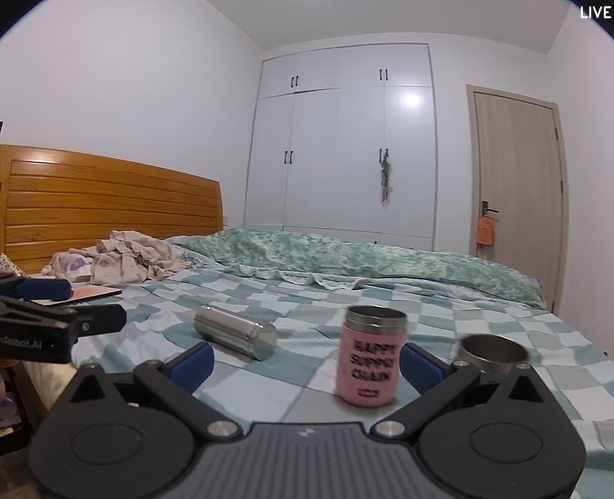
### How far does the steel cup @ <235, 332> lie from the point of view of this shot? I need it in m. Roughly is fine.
0.4

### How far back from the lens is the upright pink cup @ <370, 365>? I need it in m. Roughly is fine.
0.3

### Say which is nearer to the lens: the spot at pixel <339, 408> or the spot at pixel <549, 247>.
spot at pixel <339, 408>

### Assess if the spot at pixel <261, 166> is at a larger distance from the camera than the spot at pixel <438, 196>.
Yes

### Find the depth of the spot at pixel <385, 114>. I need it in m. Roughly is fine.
2.1

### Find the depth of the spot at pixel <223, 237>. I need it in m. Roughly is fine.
1.5

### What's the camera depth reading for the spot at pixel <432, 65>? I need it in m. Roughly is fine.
1.8

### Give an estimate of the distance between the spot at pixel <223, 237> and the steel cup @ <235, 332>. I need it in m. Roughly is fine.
1.1

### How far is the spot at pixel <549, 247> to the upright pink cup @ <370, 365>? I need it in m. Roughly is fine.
2.3

